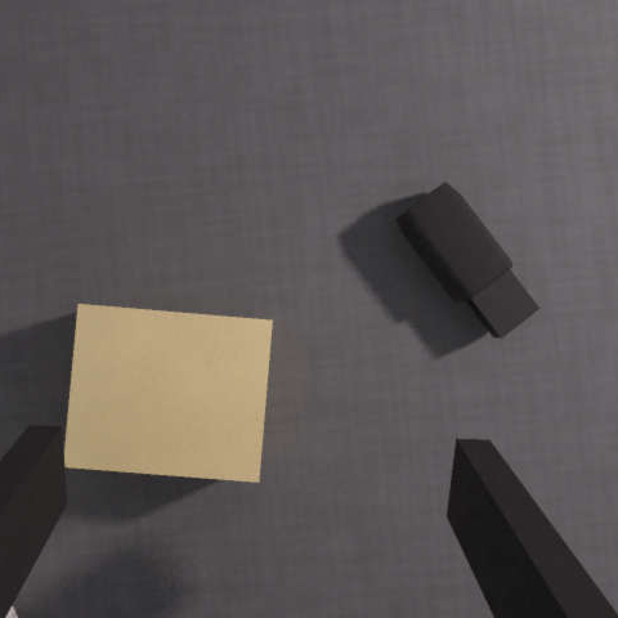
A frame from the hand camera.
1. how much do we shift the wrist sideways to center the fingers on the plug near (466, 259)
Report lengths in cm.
right 6.0 centimetres
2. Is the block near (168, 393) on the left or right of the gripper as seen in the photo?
left
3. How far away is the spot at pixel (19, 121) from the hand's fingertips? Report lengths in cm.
12.9 centimetres
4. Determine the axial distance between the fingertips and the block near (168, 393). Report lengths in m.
0.024 metres
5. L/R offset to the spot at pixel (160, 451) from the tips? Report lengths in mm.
left 27 millimetres
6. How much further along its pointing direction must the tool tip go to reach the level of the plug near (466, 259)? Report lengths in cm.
4.7 centimetres
